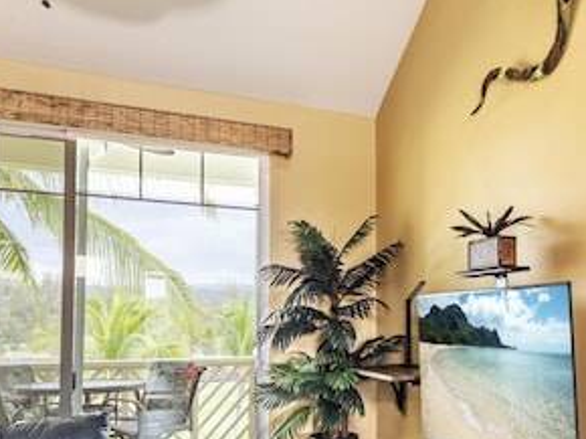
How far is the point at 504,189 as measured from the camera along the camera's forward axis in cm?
295

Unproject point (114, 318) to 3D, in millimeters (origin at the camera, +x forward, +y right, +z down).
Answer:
(3998, -984, 583)

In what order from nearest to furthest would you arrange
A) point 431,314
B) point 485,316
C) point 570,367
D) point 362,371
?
point 570,367 < point 485,316 < point 431,314 < point 362,371

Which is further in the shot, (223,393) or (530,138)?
(223,393)

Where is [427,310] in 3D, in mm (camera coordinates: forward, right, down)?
(2958, 628, 423)

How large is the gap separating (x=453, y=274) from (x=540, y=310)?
4.13 ft

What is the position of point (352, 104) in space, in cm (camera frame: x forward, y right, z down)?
(445, 42, -76)

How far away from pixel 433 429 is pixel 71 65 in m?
2.78

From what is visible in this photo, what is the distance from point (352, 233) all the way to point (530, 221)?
179 centimetres

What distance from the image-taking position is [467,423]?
8.59ft

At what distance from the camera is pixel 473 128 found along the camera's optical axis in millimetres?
3268

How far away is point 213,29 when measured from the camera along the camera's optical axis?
3.91 meters

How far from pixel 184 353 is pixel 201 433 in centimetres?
51

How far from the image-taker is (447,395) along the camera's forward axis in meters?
2.80

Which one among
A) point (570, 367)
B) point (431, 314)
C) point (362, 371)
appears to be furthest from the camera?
point (362, 371)

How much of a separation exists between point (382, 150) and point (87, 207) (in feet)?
5.97

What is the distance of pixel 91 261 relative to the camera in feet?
13.2

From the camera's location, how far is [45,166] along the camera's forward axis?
4039 millimetres

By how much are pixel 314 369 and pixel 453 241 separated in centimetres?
109

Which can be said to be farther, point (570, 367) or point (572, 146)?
point (572, 146)

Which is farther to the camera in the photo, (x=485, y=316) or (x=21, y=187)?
(x=21, y=187)

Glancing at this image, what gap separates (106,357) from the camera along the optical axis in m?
3.96

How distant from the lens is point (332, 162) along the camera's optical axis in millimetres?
4427
